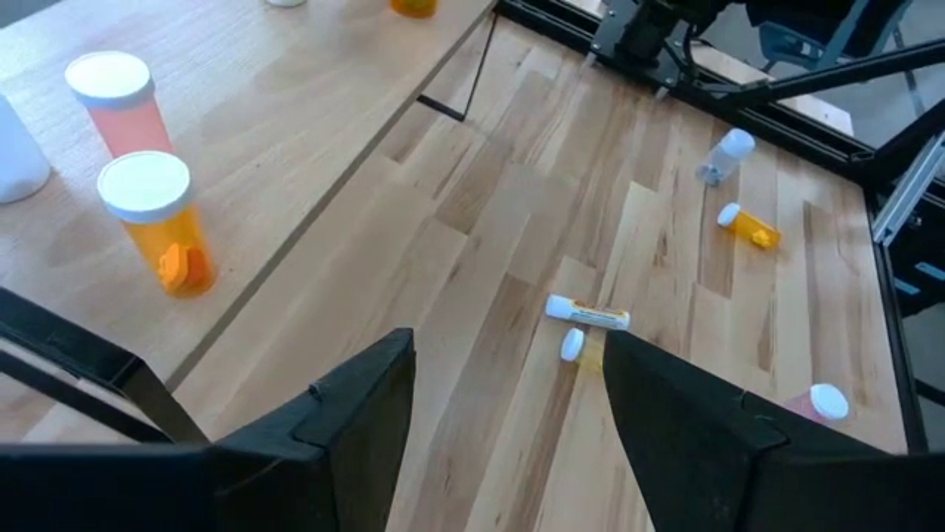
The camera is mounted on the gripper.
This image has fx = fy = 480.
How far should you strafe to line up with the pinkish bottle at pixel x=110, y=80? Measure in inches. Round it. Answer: The side offset from the fingertips to the pinkish bottle at pixel x=110, y=80 works out to 6 inches left.
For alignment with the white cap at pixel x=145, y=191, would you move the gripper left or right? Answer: To center on the white cap at pixel x=145, y=191, the arm must translate left.
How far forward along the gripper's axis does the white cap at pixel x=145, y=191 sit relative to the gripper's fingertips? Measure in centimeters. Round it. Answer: The axial distance from the jaws to the white cap at pixel x=145, y=191 is 6 centimeters.
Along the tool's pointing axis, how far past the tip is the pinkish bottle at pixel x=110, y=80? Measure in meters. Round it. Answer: The forward offset of the pinkish bottle at pixel x=110, y=80 from the gripper's fingertips along the approach axis is 0.09 meters.
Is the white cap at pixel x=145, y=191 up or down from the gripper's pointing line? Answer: In the end effector's frame, the vertical direction toward the white cap at pixel x=145, y=191 is up.
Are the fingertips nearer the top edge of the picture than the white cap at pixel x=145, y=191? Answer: No.
